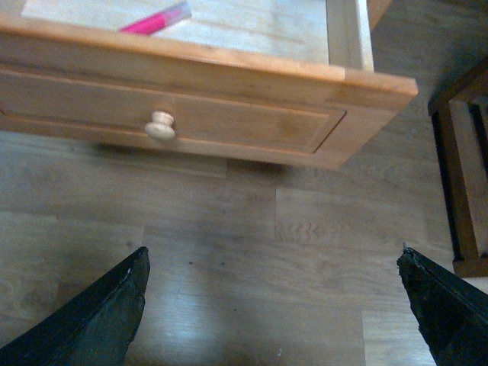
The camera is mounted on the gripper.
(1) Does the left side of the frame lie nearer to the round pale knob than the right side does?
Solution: yes
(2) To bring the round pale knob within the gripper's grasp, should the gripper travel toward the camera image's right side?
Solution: no
